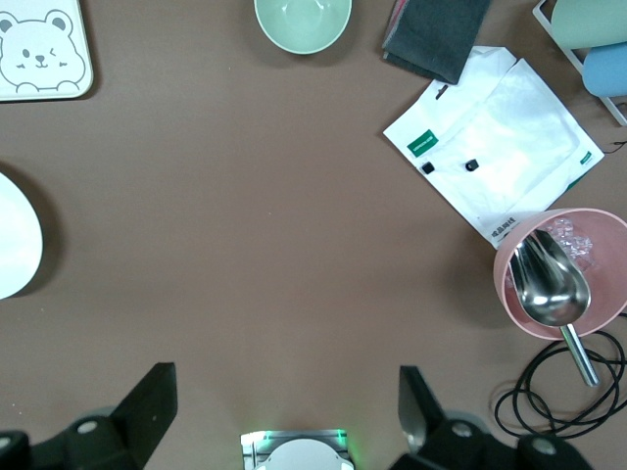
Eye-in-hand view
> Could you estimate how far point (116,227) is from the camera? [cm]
58.7 centimeters.
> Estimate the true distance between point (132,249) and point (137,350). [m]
0.181 meters.
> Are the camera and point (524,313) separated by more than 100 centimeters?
No.
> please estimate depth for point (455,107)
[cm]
54.6 centimeters.
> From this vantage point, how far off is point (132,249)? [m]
0.597 meters.
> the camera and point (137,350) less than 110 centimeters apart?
Yes.
